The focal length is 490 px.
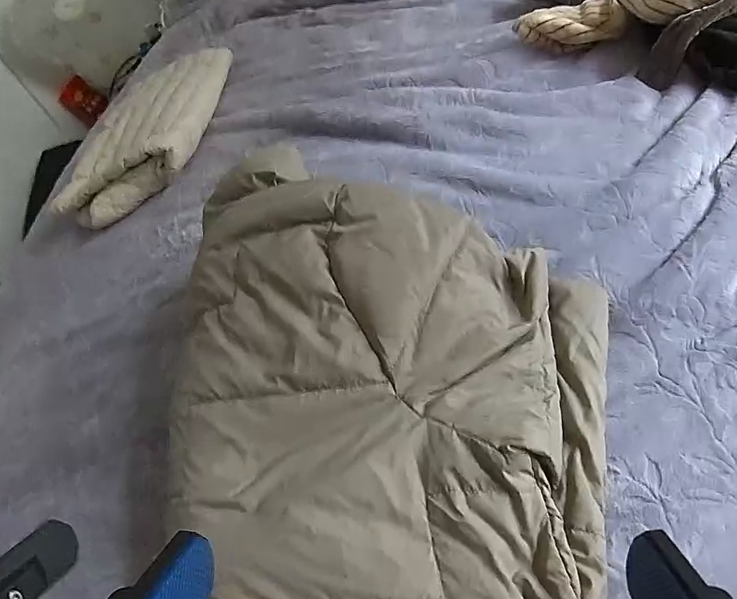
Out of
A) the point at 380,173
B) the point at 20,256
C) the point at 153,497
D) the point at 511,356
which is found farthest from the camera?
the point at 20,256

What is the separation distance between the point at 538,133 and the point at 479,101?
4.31 inches

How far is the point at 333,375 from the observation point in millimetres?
256

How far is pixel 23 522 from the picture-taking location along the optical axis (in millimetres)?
431

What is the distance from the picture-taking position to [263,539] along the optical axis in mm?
214

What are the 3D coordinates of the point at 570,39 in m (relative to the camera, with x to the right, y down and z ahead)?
(0.281, -0.408, 0.621)

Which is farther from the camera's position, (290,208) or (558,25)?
(558,25)

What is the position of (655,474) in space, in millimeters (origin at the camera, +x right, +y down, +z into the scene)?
(185, 107, 262)

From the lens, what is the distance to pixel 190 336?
12.40 inches

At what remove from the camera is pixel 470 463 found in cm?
21.3

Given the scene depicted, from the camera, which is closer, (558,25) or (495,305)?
(495,305)

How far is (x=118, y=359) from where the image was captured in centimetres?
52.2

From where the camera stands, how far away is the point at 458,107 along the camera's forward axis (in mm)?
579

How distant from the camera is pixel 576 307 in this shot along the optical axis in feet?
0.956

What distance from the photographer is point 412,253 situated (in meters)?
0.281

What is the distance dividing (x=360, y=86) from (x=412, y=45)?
0.531 ft

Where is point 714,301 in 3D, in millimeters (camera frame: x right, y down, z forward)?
(271, -11, 321)

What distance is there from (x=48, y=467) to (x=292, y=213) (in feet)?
1.419

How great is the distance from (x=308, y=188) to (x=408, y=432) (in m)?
0.180

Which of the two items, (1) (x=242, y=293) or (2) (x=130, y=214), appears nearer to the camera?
(1) (x=242, y=293)

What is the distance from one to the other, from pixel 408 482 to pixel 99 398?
43.5cm

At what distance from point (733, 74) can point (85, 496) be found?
0.929 m

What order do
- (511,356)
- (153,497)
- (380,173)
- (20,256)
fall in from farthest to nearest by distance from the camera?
(20,256), (380,173), (153,497), (511,356)
